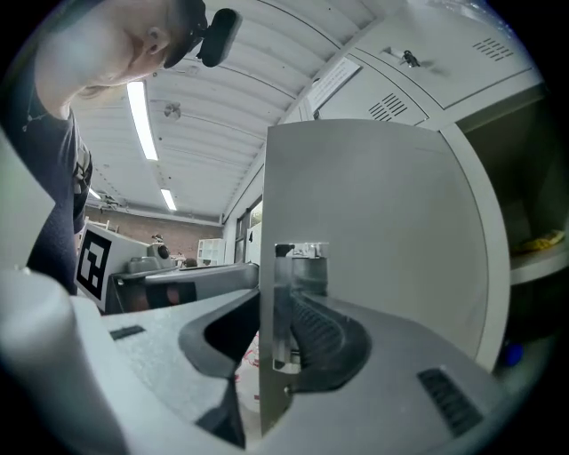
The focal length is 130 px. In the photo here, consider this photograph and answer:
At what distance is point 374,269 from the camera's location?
0.097m

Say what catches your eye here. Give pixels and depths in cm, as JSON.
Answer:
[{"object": "metal latch plate", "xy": [300, 259], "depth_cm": 10.8}, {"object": "door", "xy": [374, 222], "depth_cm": 10.3}]

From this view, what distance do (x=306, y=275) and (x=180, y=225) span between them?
5.139m

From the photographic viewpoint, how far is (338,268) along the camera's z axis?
4.03 inches

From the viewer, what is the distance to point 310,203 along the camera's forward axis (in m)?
0.117

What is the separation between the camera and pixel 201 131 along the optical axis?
4.906 feet

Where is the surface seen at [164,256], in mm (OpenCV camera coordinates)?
(-131, 35, 127)

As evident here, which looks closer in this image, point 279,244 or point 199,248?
point 279,244

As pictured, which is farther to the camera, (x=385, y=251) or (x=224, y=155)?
(x=224, y=155)

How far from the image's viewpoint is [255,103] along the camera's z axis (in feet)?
3.980

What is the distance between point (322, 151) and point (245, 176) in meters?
2.589

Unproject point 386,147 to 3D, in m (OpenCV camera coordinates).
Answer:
(0.119, -0.088, 0.112)

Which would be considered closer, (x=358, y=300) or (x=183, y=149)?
(x=358, y=300)

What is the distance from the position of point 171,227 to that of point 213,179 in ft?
9.145

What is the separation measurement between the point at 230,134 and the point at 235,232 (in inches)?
112.33

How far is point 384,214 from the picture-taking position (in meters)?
0.102

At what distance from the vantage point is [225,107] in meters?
1.210

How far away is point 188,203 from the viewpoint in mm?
3562
